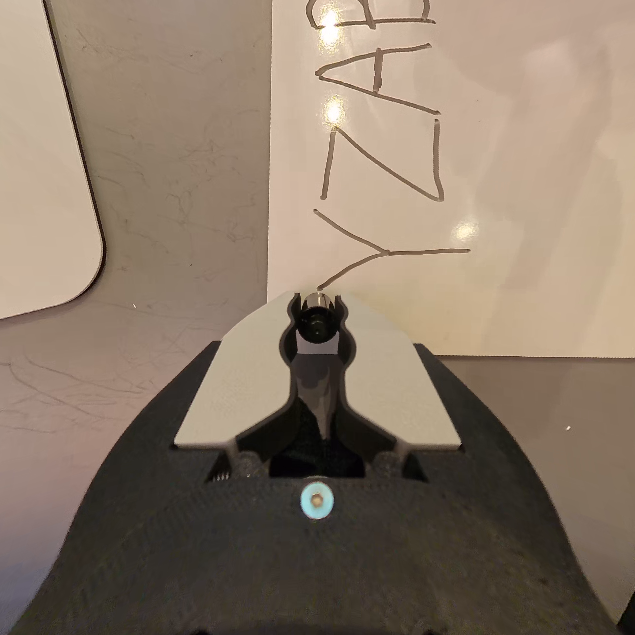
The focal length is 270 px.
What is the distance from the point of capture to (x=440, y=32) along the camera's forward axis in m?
0.15

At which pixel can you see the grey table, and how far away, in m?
[172, 172], 0.147 m

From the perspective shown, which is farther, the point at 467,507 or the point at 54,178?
the point at 54,178

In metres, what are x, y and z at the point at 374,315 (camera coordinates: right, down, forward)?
(0.023, -0.001, 0.107)

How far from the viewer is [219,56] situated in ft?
0.49

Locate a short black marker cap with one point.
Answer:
[316, 323]

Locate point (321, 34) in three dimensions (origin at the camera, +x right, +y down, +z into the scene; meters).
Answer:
(0.002, -0.160, 0.151)

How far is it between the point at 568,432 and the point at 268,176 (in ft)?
0.73

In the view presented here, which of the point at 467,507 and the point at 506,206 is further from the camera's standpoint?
the point at 506,206

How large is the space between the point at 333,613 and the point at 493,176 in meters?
0.19

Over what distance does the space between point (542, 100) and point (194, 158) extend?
201mm

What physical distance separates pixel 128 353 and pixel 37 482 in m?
0.08

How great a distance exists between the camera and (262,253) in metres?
0.15

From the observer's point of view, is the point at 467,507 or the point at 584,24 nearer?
the point at 467,507

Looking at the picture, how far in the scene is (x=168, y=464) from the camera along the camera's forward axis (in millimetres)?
58

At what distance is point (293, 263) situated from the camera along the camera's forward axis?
5.82 inches

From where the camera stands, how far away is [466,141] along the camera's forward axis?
152 millimetres

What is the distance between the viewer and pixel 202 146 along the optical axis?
14.8 cm

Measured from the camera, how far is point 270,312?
0.357 feet
